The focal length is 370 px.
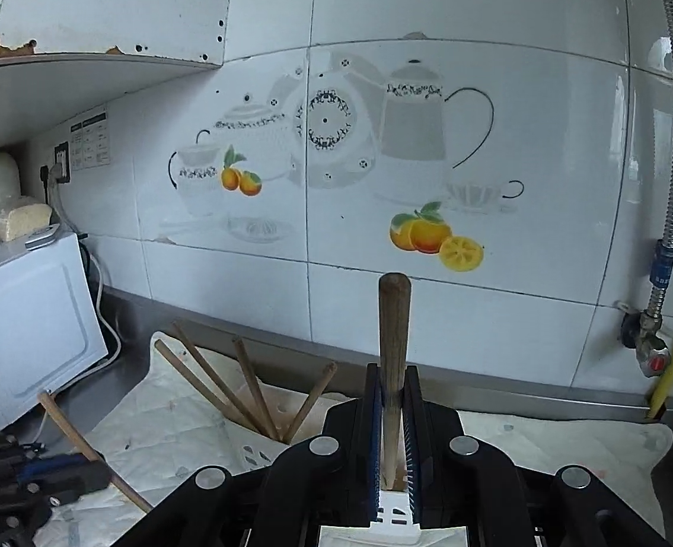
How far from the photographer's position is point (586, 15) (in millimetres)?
221

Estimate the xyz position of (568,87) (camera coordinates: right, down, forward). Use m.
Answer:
(0.209, -0.178, 0.258)

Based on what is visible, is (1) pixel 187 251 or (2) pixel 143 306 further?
(2) pixel 143 306

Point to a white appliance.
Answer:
(21, 320)

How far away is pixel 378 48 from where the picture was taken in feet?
1.051

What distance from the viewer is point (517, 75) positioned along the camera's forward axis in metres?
0.276

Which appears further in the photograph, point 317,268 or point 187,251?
point 187,251

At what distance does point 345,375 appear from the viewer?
0.443 meters

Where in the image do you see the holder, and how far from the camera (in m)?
(397, 516), 0.274 m

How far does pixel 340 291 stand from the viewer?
0.433 meters

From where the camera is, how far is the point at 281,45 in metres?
0.358

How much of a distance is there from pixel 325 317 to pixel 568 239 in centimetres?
29.7

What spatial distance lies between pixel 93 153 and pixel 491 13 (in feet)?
2.224

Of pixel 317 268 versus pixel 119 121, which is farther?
pixel 119 121

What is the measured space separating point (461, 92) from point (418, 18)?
0.092 m

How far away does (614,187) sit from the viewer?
0.269 m

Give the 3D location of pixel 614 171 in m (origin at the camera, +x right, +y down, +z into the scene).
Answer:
(0.260, -0.101, 0.264)

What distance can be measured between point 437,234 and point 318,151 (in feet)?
0.513

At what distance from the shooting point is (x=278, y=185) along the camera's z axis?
1.373 ft
